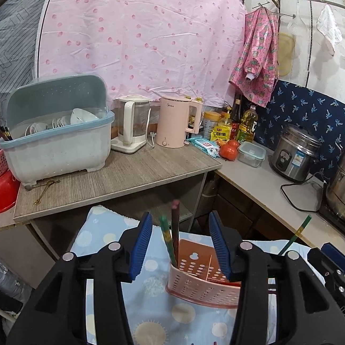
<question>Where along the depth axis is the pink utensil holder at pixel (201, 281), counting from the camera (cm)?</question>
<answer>about 19.8cm</answer>
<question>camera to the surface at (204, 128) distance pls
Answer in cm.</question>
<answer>about 91.4cm</answer>
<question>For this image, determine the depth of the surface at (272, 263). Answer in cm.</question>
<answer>about 6.3cm</answer>
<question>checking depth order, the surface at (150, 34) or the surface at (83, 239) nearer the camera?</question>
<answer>the surface at (83, 239)</answer>
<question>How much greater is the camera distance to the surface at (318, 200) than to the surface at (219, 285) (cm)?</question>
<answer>about 38.4cm</answer>
